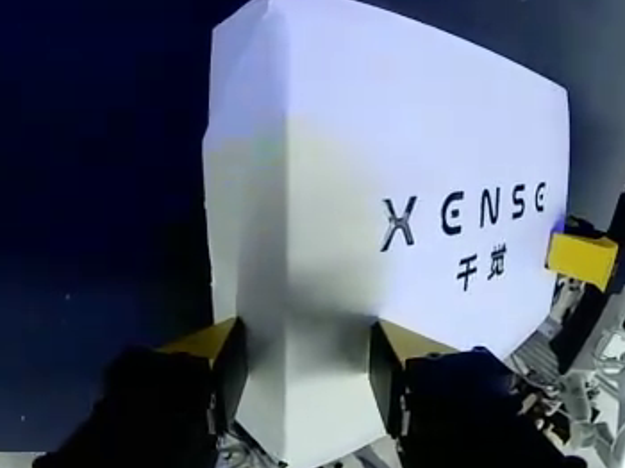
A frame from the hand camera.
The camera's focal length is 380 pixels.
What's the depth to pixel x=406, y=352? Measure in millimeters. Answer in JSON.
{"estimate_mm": 90}
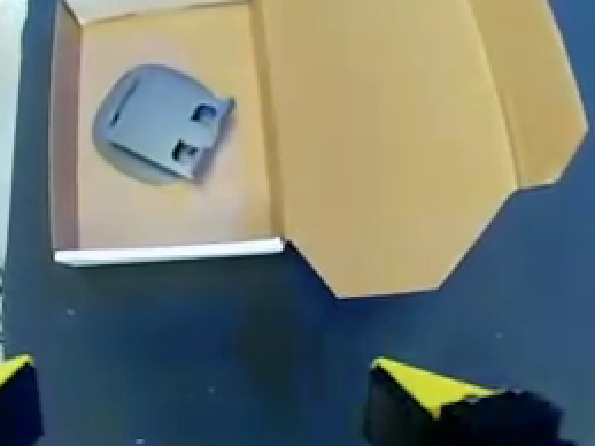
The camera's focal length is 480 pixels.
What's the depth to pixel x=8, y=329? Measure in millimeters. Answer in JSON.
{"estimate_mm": 297}
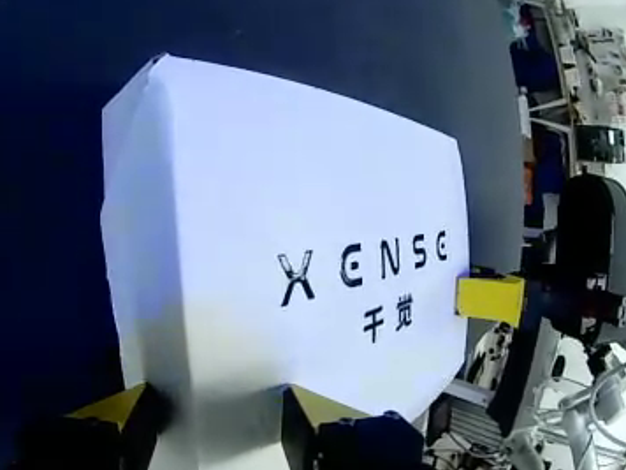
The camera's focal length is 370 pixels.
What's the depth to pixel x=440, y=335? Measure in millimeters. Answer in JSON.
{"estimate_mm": 192}
